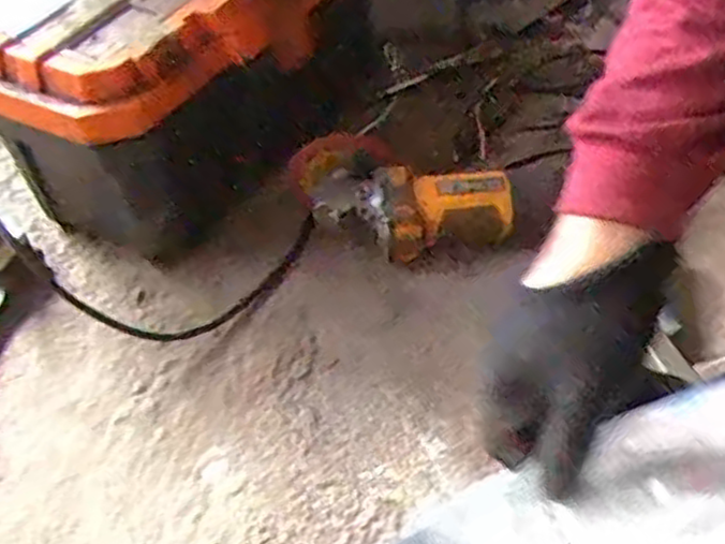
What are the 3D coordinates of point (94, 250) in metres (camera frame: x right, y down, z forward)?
(-0.245, -0.020, 0.761)

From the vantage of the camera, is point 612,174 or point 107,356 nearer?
point 612,174

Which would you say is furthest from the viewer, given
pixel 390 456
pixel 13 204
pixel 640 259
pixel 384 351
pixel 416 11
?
pixel 416 11

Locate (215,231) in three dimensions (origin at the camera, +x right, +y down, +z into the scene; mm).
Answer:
(-129, -36, 720)

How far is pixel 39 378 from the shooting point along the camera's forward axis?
664 mm

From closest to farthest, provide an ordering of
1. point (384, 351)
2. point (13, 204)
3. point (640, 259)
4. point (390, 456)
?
point (640, 259), point (390, 456), point (384, 351), point (13, 204)

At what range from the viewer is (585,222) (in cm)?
37.4

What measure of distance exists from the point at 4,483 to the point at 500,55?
2.130ft

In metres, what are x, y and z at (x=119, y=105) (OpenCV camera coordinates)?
(-0.179, -0.123, 0.604)

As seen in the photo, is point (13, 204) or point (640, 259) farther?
point (13, 204)

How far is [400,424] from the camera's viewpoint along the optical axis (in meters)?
0.601

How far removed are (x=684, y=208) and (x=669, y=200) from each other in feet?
0.044

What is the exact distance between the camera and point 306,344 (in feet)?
2.174

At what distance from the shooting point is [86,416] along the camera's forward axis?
2.076 feet

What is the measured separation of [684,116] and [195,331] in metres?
0.436

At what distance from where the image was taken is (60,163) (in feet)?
2.203

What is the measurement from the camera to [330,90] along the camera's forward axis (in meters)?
0.836

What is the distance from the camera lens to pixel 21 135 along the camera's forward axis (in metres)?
0.668

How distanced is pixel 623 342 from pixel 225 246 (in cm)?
43.2

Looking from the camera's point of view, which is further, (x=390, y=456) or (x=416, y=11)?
(x=416, y=11)

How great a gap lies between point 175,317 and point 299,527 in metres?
0.232

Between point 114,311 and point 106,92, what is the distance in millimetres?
193

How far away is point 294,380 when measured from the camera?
2.092 feet
